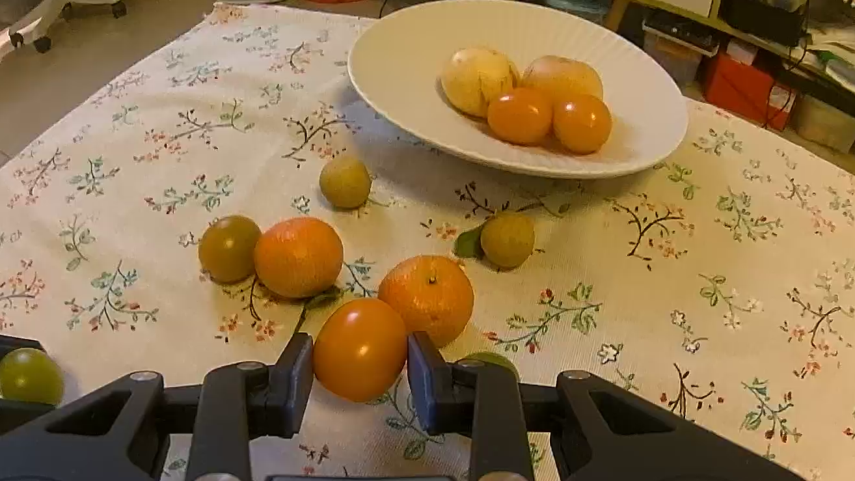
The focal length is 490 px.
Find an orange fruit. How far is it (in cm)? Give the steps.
Pixel: (429, 290)
Edge pixels: (402, 262), (462, 331)
Apparent size = sqrt((462 - 402)^2 + (331 - 262)^2) = 91 px
True size ≈ 3.6 cm
Distance = focal length * true size / apparent size = 490 * 3.6 / 91 = 19.4 cm
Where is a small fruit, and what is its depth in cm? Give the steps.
Pixel: (361, 346)
Edge pixels: (333, 392), (390, 306)
Apparent size = sqrt((390 - 333)^2 + (392 - 306)^2) = 103 px
True size ≈ 3.1 cm
Distance = focal length * true size / apparent size = 490 * 3.1 / 103 = 14.7 cm
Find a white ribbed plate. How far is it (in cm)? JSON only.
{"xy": [397, 58], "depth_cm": 30.2}
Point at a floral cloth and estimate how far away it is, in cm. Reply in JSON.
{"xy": [719, 282], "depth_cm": 19.5}
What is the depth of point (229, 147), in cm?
29.6
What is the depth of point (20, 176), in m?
0.292
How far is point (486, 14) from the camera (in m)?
0.336
